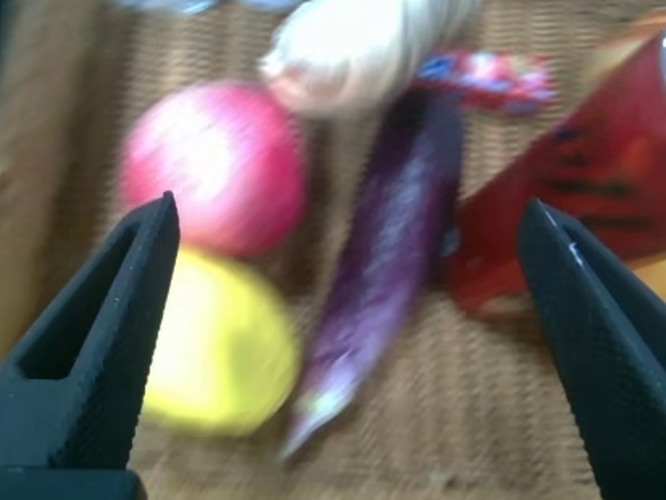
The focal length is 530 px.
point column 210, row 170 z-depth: 18.3 centimeters
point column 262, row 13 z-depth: 27.9 centimeters
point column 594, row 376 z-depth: 10.1 centimeters
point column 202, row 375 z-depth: 17.5 centimeters
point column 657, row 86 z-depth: 13.5 centimeters
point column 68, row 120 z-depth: 23.1 centimeters
